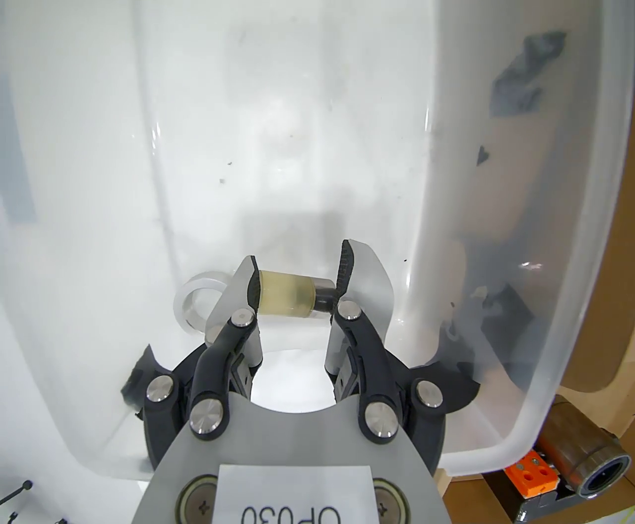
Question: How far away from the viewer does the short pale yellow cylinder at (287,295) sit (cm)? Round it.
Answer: 13 centimeters

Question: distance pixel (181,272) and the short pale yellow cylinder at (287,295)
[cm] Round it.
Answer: 9 centimeters

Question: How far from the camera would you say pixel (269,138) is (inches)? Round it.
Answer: 6 inches

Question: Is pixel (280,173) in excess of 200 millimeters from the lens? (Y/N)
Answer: N

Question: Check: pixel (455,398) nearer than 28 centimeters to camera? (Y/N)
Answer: Y

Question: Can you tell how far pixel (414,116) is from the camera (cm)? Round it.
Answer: 14 centimeters

